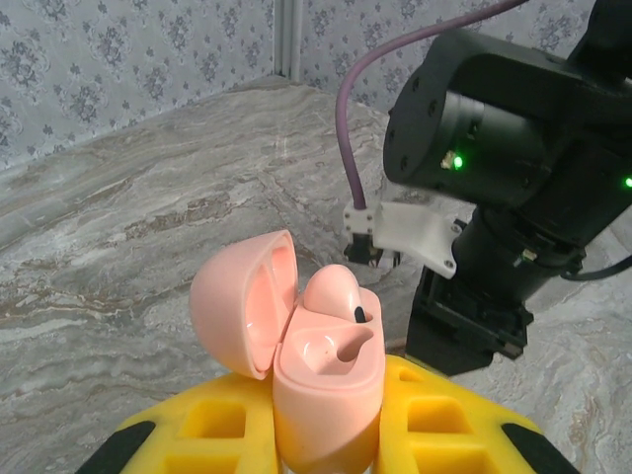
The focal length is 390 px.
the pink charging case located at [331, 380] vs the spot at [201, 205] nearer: the pink charging case located at [331, 380]
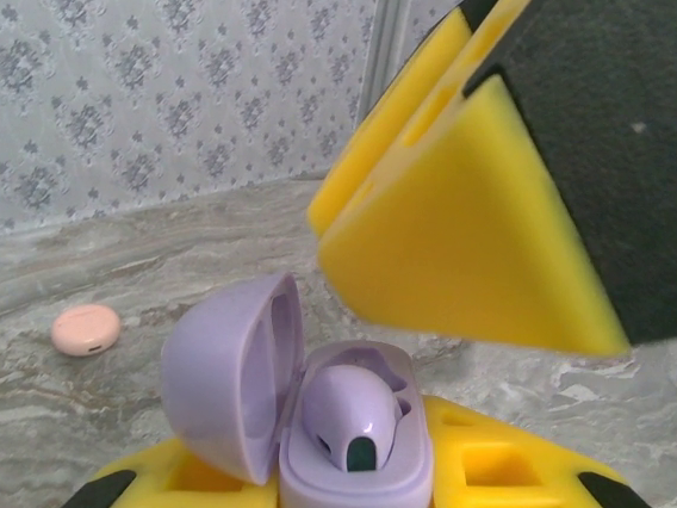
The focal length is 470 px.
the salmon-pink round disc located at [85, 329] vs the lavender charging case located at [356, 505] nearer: the lavender charging case
